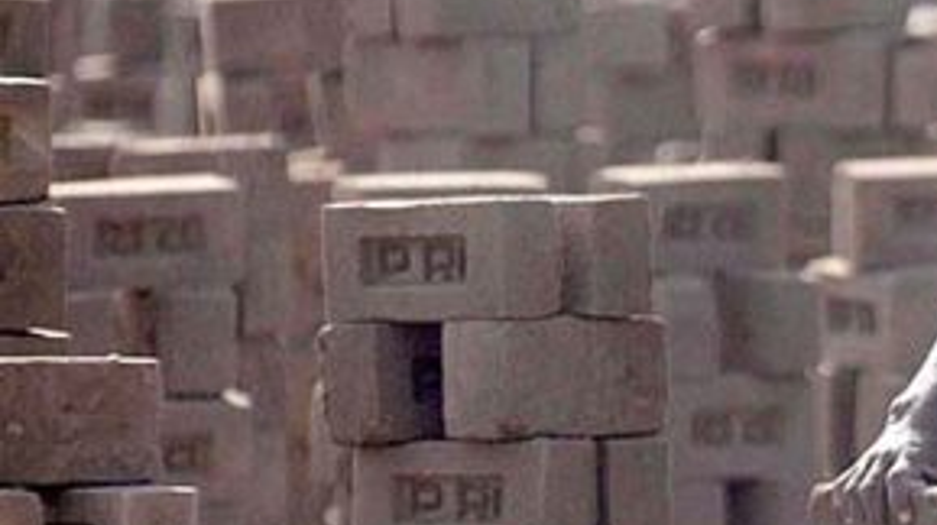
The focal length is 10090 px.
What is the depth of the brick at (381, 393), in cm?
1566.4
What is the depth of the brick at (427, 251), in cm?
1552.3
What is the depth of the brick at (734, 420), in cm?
2170.3
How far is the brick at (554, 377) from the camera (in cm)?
1547.7
